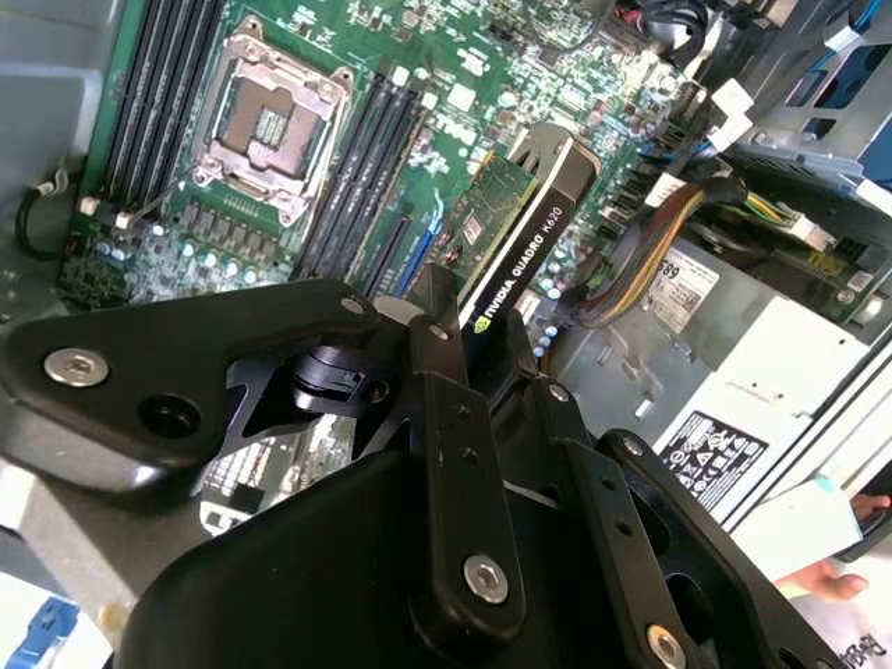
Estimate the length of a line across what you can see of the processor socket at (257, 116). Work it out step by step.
Real span ≈ 7.8 cm
Edges: (207, 100), (335, 143)
Span in the image = sqrt((335 - 207)^2 + (143 - 100)^2) = 135 px
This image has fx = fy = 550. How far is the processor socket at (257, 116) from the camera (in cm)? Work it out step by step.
Depth = focal length * real span / span in the image = 550 * 7.8 / 135 = 31.8 cm
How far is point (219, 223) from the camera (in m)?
0.346
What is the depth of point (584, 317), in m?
0.317
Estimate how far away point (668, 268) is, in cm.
32.5
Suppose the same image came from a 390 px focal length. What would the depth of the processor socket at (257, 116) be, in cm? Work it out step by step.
Depth = focal length * real span / span in the image = 390 * 7.8 / 135 = 22.5 cm
